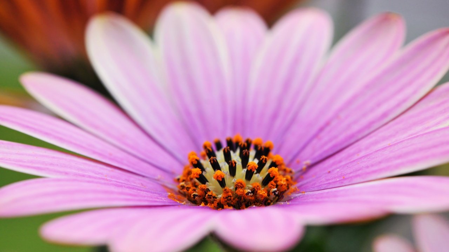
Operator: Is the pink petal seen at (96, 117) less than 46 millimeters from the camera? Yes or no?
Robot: No
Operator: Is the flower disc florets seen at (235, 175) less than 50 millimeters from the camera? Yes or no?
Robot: No
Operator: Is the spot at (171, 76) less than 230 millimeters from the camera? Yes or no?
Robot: Yes
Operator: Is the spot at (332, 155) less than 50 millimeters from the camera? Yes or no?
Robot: No
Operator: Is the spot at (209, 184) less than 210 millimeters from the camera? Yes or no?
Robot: Yes
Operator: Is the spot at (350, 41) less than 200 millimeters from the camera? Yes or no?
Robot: Yes
